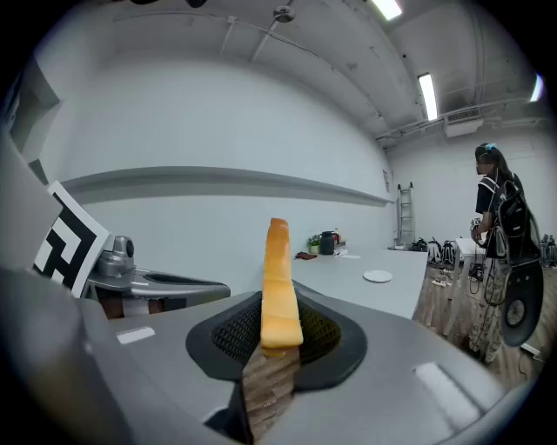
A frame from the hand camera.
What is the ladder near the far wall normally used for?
It is normally used for climbing to reach high places.
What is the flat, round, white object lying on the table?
It appears to be a plate.
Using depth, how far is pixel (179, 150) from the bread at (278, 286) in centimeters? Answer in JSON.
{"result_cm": 99.3}
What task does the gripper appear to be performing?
Handling a piece of bread
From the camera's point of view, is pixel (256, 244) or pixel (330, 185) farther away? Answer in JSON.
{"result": "pixel (330, 185)"}
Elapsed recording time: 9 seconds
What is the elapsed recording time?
The elapsed recording time is 9 seconds.
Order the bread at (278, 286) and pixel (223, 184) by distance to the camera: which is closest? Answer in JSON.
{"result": "bread at (278, 286)"}
